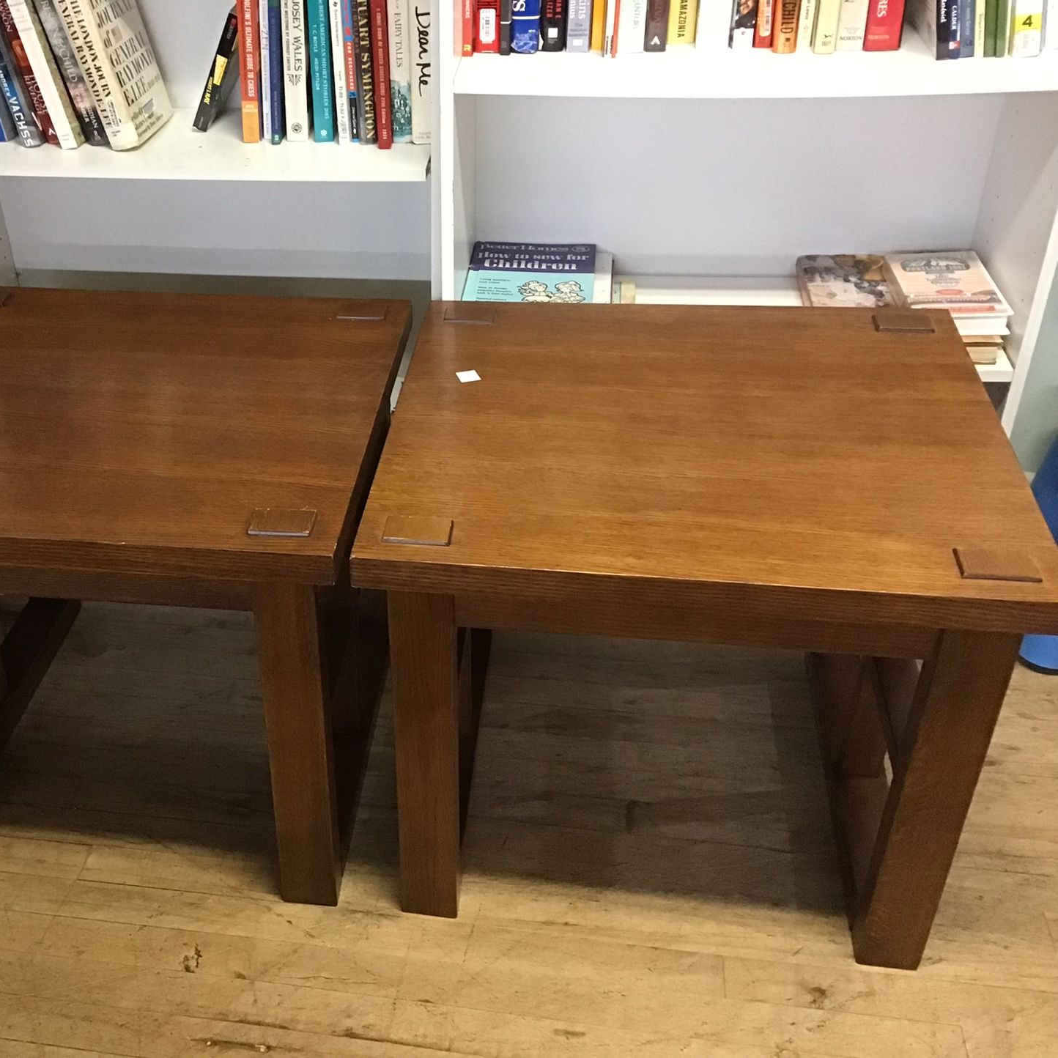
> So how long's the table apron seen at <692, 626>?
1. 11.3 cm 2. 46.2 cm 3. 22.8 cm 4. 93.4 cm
2
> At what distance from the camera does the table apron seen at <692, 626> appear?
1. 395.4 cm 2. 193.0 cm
2
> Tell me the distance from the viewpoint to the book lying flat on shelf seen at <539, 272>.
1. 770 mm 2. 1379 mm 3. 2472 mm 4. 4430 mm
3
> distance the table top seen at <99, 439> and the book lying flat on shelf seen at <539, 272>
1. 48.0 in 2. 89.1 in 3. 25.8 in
3
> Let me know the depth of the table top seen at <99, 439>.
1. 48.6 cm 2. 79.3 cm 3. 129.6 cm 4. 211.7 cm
4
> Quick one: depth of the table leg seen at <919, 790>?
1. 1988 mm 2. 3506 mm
1
